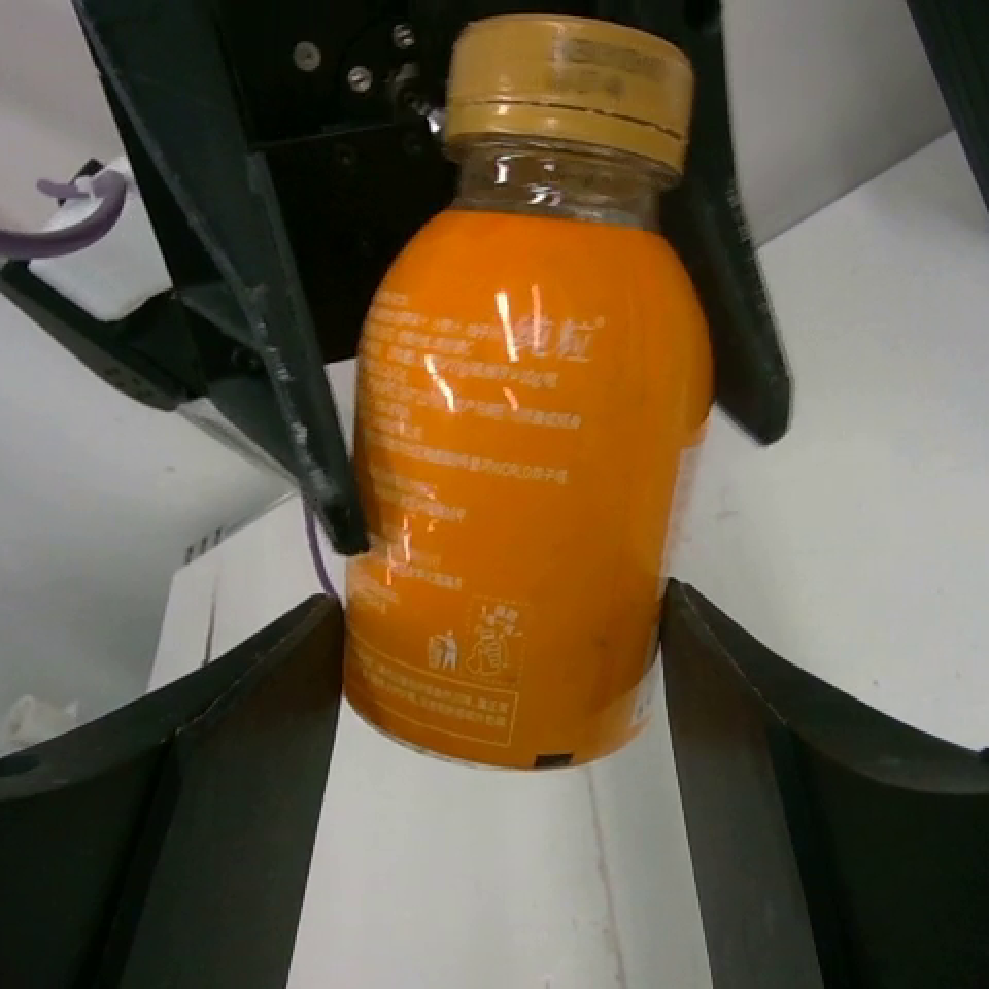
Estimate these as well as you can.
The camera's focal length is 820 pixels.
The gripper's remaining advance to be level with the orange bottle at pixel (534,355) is 1.0 cm.
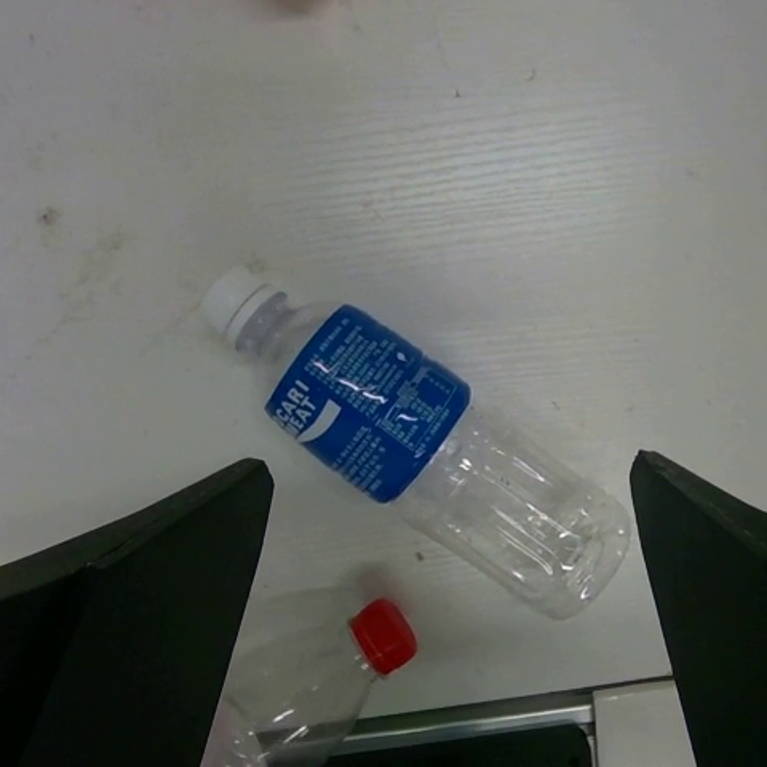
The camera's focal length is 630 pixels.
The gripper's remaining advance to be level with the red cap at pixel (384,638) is 2.0 cm.
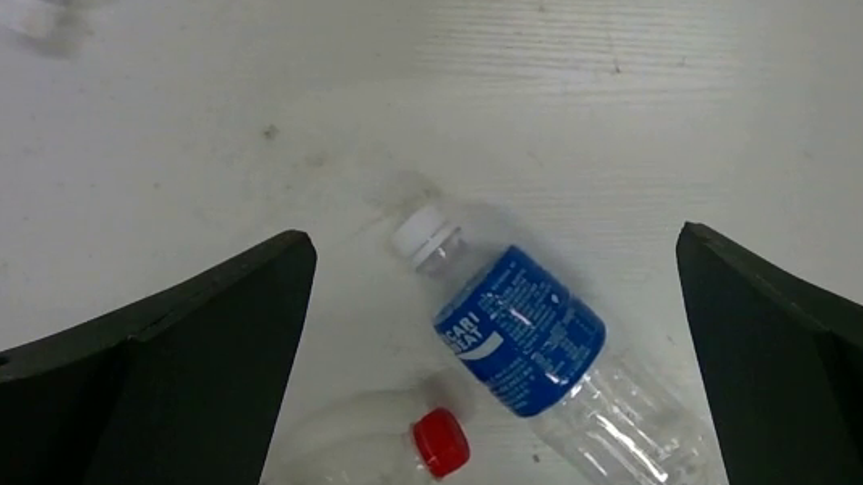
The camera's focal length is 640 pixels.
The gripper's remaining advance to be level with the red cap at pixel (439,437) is 2.0 cm.
